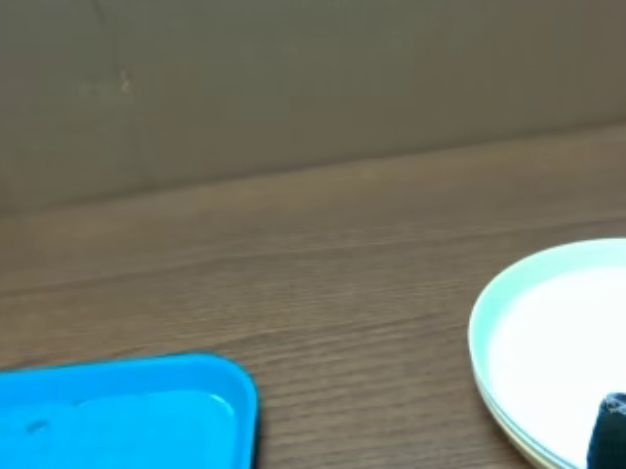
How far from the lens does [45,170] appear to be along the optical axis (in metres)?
0.63

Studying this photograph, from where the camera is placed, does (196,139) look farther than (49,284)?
Yes

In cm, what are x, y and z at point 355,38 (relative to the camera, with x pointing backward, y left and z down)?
(-56.4, -3.8, -17.7)

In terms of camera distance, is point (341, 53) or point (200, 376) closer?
point (200, 376)

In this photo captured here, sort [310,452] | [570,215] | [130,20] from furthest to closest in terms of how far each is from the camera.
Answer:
[130,20], [570,215], [310,452]

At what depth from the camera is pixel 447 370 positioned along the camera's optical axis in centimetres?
36.2

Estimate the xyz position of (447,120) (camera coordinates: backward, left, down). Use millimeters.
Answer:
(-605, -127, -110)

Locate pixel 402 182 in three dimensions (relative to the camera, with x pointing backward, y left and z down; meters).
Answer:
(-0.570, -0.079, -0.047)

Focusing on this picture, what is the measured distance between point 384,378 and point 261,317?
101 millimetres

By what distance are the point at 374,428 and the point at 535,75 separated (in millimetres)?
390

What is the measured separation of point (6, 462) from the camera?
34.5cm

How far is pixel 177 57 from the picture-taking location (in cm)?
57.1

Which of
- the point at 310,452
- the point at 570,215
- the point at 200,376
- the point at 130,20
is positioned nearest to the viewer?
the point at 310,452

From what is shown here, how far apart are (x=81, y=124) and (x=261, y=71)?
0.606 feet

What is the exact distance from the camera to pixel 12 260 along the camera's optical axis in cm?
55.4

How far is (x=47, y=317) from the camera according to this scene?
0.47 metres

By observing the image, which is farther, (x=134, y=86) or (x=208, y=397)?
(x=134, y=86)

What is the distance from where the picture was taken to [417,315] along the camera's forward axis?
16.00 inches

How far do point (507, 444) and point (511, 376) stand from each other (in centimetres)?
3.8

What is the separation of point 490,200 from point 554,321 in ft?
0.56

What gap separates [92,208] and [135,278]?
0.17m

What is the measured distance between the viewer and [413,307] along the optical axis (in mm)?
414

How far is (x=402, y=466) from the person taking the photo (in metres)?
0.31
